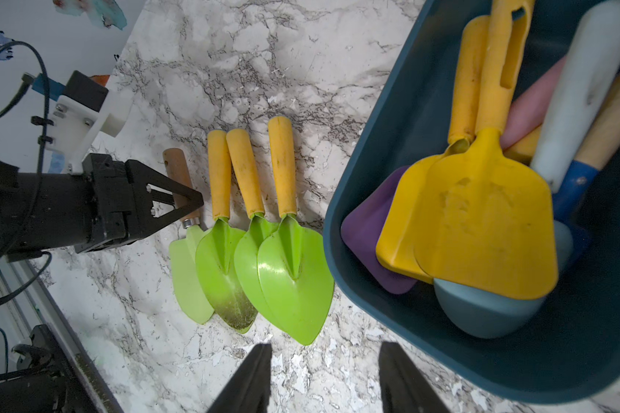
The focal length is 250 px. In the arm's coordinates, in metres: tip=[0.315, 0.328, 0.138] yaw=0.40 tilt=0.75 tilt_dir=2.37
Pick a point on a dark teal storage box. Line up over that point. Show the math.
Dark teal storage box: at (561, 359)
Going straight down, the gripper lands at: (370, 314)
Offset right in the image ~ 0.107 m
Offset up in the image ~ -0.011 m
Image right, in the arm's axes = (cos(yaw), sin(yaw)) = (cos(0.40), sin(0.40)) = (0.921, 0.389)
Image up, in the arm's axes = (-sin(yaw), cos(yaw)) = (-0.389, 0.921)
Move = offset right * image right + offset up * image up = 0.107 * (0.921, 0.389) + (-0.011) * (-0.389, 0.921) = (0.103, 0.031) m
Target = tip + move = (0.315, 0.328) + (0.103, 0.031) = (0.418, 0.359) m
Distance to move = sqrt(0.103**2 + 0.031**2) = 0.108 m
Lined up to begin with (within 0.02 m)? 0.108 >= 0.02, so no
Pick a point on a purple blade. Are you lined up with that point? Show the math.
Purple blade: at (362, 225)
Going straight down, the gripper lands at: (370, 314)
Offset right in the image ~ 0.001 m
Offset up in the image ~ 0.065 m
Image right, in the arm's axes = (cos(yaw), sin(yaw)) = (cos(0.40), sin(0.40)) = (0.921, 0.389)
Image up, in the arm's axes = (-sin(yaw), cos(yaw)) = (-0.389, 0.921)
Move = offset right * image right + offset up * image up = 0.001 * (0.921, 0.389) + 0.065 * (-0.389, 0.921) = (-0.024, 0.060) m
Target = tip + move = (0.315, 0.328) + (-0.024, 0.060) = (0.291, 0.388) m
Distance to move = sqrt((-0.024)**2 + 0.060**2) = 0.065 m
Lined up (within 0.02 m)? 0.065 >= 0.02, so no
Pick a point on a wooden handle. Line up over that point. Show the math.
Wooden handle: at (173, 155)
Going straight down, the gripper lands at: (370, 314)
Offset right in the image ~ -0.214 m
Offset up in the image ~ 0.154 m
Image right, in the arm's axes = (cos(yaw), sin(yaw)) = (cos(0.40), sin(0.40)) = (0.921, 0.389)
Image up, in the arm's axes = (-sin(yaw), cos(yaw)) = (-0.389, 0.921)
Move = offset right * image right + offset up * image up = -0.214 * (0.921, 0.389) + 0.154 * (-0.389, 0.921) = (-0.257, 0.059) m
Target = tip + move = (0.315, 0.328) + (-0.257, 0.059) = (0.058, 0.387) m
Distance to move = sqrt((-0.257)**2 + 0.059**2) = 0.264 m
Lined up to begin with (within 0.02 m)? 0.264 >= 0.02, so no
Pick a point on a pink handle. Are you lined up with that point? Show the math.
Pink handle: at (529, 107)
Going straight down, the gripper lands at: (370, 314)
Offset right in the image ~ 0.117 m
Offset up in the image ~ 0.135 m
Image right, in the arm's axes = (cos(yaw), sin(yaw)) = (cos(0.40), sin(0.40)) = (0.921, 0.389)
Image up, in the arm's axes = (-sin(yaw), cos(yaw)) = (-0.389, 0.921)
Move = offset right * image right + offset up * image up = 0.117 * (0.921, 0.389) + 0.135 * (-0.389, 0.921) = (0.055, 0.170) m
Target = tip + move = (0.315, 0.328) + (0.055, 0.170) = (0.370, 0.498) m
Distance to move = sqrt(0.055**2 + 0.170**2) = 0.179 m
Lined up (within 0.02 m)? 0.179 >= 0.02, so no
